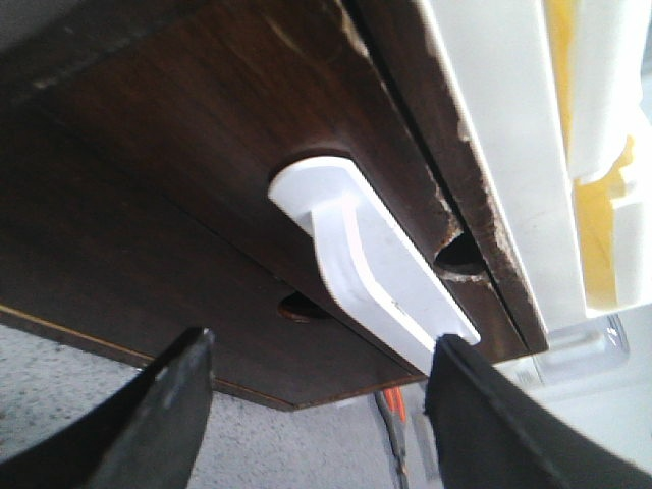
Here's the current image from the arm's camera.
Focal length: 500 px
What's the camera depth reading for the scissors at column 392, row 429? 635 millimeters
depth check: the surface at column 329, row 273 beyond the surface at column 78, row 286? Reply YES or NO. NO
Is the surface at column 201, row 278 less than 500 millimeters away from where the picture was taken? Reply YES or NO. YES
Give an estimate of the distance between the scissors at column 392, row 429 and the surface at column 424, row 143. 560 millimeters
What is the depth value of the surface at column 399, row 45? 125 millimeters
How far from the camera would you say the surface at column 451, row 186 is? 175 millimeters
